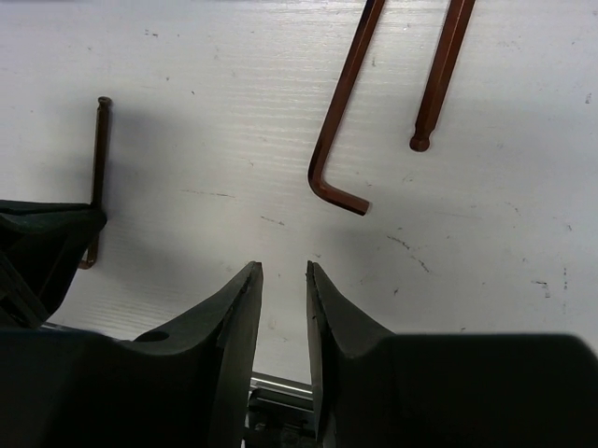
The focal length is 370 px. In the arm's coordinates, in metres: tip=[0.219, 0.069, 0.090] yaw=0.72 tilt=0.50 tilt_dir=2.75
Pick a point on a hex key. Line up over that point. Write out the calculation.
Hex key: at (455, 22)
Spot straight below the gripper: (321, 200)
Error right in the picture: about 0.060 m
Error up in the picture: about 0.094 m
Picture right, in the arm's axes = (cos(yaw), sin(yaw)) = (cos(0.72), sin(0.72)) = (0.752, 0.659)
Picture up, in the arm's axes = (-sin(yaw), cos(yaw)) = (-0.659, 0.752)
Move = error right * picture right + error up * picture up = 0.060 * (0.752, 0.659) + 0.094 * (-0.659, 0.752) = (-0.017, 0.110) m
Goal = tip + move = (0.219, 0.069) + (-0.017, 0.110) = (0.202, 0.179) m
Distance to move = sqrt((-0.017)^2 + 0.110^2) = 0.111 m
Already lined up (within 0.02 m)? 0.111 >= 0.02, so no
